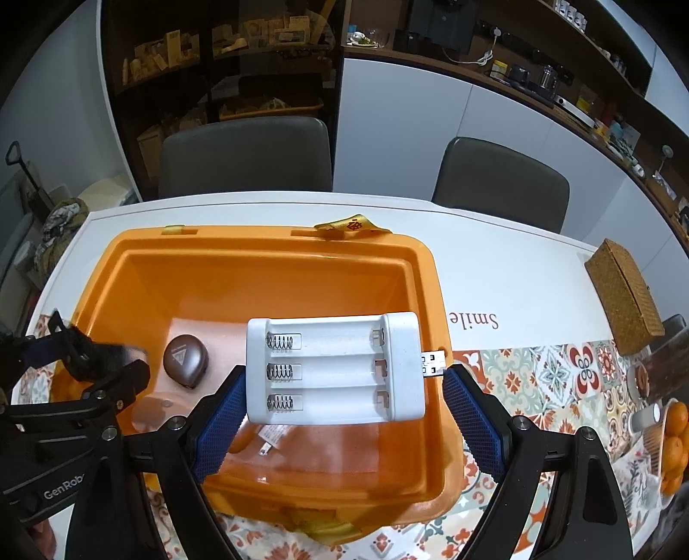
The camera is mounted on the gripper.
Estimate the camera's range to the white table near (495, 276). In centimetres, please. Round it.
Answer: About 39 cm from the camera.
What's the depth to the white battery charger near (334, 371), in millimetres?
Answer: The white battery charger near (334, 371) sits about 109 mm away.
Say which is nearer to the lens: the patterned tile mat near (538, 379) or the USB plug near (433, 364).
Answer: the USB plug
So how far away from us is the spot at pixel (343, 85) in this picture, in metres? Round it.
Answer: I'd say 0.56 m.
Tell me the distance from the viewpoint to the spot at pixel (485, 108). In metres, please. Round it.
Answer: Roughly 0.61 m.
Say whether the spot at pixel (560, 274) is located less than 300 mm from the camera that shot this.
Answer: nope
